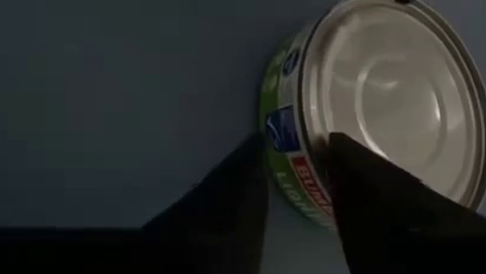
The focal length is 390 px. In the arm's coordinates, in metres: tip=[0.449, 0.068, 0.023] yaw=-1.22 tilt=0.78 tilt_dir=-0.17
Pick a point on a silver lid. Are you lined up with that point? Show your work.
Silver lid: pixel (392, 89)
Spot straight below the gripper: (295, 146)
Error right in the picture ~ 0.035 m
Error up in the picture ~ 0.019 m
Picture right, in the arm's axes = (cos(yaw), sin(yaw)) = (cos(-1.22), sin(-1.22)) = (0.344, -0.939)
Picture up, in the arm's axes = (-sin(yaw), cos(yaw)) = (0.939, 0.344)
Move = error right * picture right + error up * picture up = 0.035 * (0.344, -0.939) + 0.019 * (0.939, 0.344) = (0.030, -0.026) m
New position = tip + move = (0.449, 0.068) + (0.030, -0.026) = (0.479, 0.042) m
Distance to move = sqrt(0.030**2 + (-0.026)**2) = 0.040 m
Lined up (within 0.02 m)? 0.040 >= 0.02, so no
